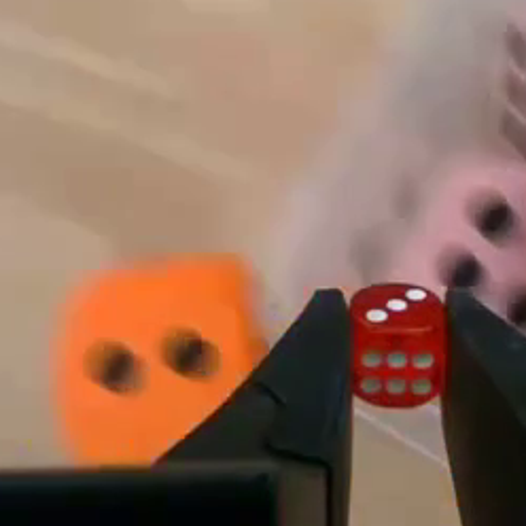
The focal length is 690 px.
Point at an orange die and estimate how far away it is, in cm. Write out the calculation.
Location: (145, 359)
Edge pixels: (55, 380), (262, 335)
Size in pixels = sqrt((262 - 55)**2 + (380 - 335)**2) = 212 px
Actual size ~ 8.0 cm
Distance from the camera = focal length * actual size / size in pixels = 690 * 8.0 / 212 = 26.0 cm
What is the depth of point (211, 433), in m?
0.06
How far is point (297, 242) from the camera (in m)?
0.35
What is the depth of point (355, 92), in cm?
37.1
